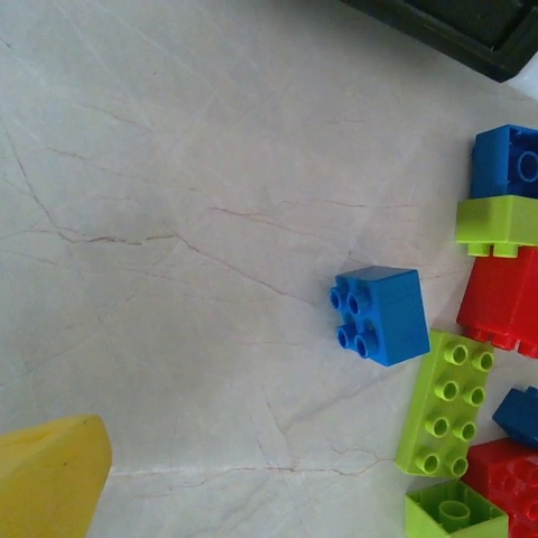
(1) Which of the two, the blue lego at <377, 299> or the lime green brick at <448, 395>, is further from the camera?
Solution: The lime green brick.
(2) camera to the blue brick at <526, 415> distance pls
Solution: 20.6 centimetres.
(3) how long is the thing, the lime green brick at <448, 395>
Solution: 6.1 centimetres.
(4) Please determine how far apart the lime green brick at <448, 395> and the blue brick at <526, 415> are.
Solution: 4.5 centimetres.
